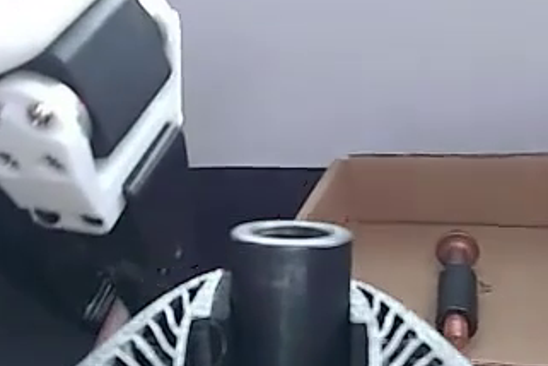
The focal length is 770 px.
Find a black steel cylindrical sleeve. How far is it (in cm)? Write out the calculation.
Pixel: (292, 356)
Endpoints: (229, 349), (349, 349)
Size in the image = 349 - 229 = 120 px
Physical size ≈ 1.9 cm
Depth = focal length × physical size / size in the image = 770 × 1.9 / 120 = 12.2 cm
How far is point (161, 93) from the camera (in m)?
0.18
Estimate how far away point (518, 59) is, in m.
0.46
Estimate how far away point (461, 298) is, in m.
0.35
